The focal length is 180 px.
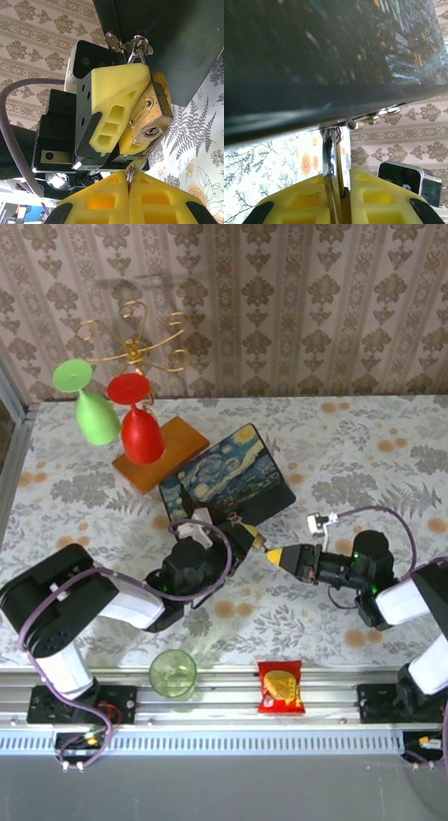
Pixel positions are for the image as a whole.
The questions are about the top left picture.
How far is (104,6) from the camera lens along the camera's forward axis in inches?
4.47

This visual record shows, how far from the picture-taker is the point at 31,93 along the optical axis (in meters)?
0.720

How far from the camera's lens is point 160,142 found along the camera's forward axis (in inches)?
12.80

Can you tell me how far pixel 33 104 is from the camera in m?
0.728

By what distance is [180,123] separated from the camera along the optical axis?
27.7 cm

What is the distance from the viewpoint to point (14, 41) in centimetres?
67.9

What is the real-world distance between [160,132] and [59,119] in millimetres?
89

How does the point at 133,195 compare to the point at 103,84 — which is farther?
the point at 103,84

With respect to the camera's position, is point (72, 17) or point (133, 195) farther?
point (72, 17)

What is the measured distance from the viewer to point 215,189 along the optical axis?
18.0 centimetres

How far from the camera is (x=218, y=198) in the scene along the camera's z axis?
0.174m

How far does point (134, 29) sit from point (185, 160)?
0.189 m

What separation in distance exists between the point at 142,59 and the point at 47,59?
651 mm

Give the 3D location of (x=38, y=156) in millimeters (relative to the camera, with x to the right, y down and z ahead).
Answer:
(-55, 34, 141)

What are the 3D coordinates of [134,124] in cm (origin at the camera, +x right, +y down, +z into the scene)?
(1.3, 0.7, 10.6)

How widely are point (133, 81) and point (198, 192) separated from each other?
0.566 feet

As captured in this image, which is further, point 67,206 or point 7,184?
point 7,184
